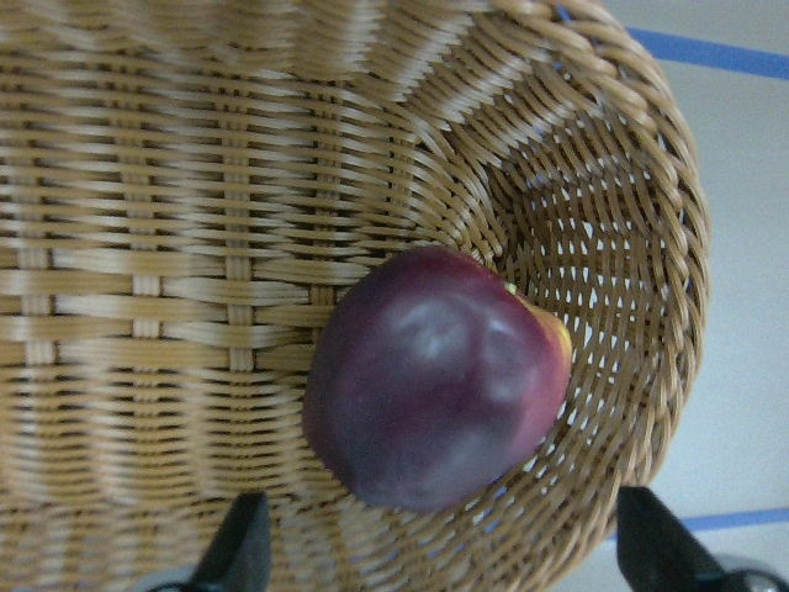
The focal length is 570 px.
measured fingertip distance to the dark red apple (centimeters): 3.9
